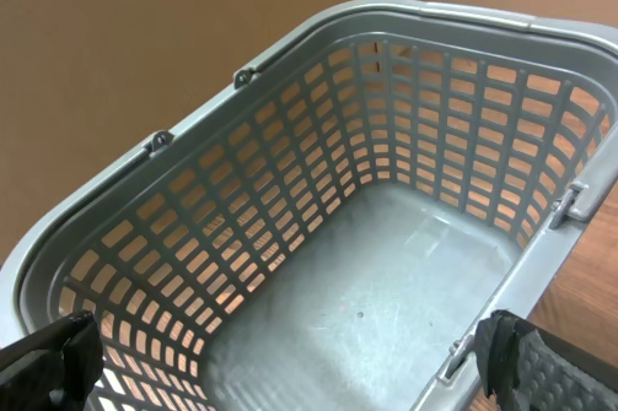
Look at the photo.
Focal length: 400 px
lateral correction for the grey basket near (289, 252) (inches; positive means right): -0.3
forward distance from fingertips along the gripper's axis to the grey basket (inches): 14.3
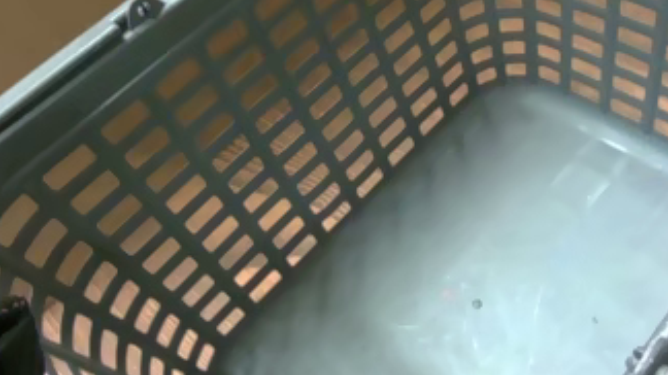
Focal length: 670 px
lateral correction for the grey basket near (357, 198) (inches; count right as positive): -0.3
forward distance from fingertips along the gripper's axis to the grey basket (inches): 13.8
